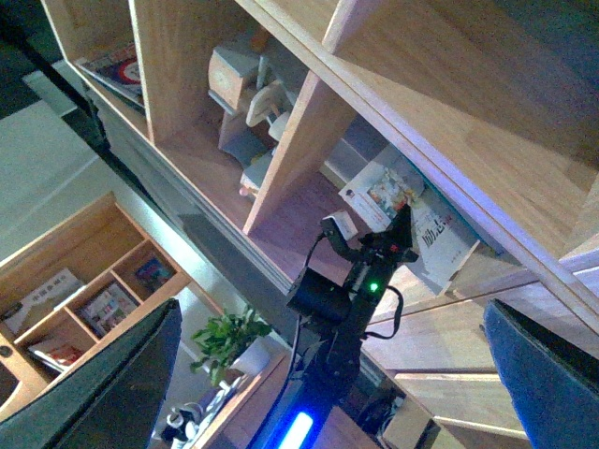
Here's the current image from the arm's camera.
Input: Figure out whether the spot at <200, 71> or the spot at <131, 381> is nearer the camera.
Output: the spot at <131, 381>
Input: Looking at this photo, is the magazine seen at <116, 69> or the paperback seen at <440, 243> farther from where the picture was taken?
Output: the magazine
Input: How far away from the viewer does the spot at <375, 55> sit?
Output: 16.3 inches
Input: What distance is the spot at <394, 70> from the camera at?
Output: 16.4 inches
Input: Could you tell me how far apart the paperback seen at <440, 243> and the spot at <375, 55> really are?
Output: 10.7 inches
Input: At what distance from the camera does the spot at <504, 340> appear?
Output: 3.7 inches
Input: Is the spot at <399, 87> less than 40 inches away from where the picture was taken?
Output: yes
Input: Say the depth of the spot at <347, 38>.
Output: 15.6 inches
